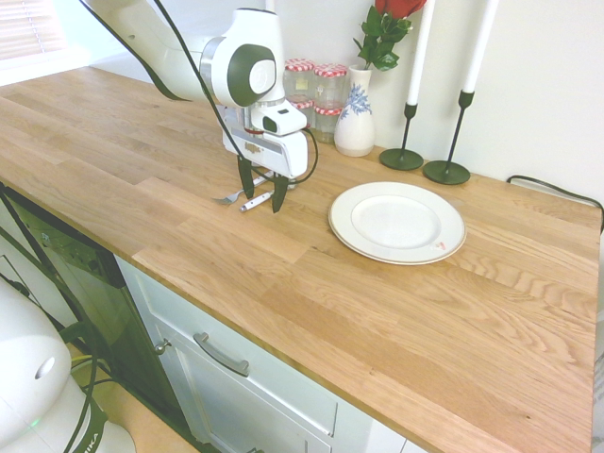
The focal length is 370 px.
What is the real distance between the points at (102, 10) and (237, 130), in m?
0.322
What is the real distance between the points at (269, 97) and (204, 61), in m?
0.130
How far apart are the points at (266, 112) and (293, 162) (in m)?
0.092
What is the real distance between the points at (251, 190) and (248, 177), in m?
0.031
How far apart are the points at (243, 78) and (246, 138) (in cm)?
19.3
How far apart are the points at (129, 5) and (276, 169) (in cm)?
34.8
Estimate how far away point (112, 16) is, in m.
0.410
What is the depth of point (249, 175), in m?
0.758
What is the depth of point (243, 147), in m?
0.705
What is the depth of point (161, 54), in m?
0.517
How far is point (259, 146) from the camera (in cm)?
67.3
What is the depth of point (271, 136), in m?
0.624
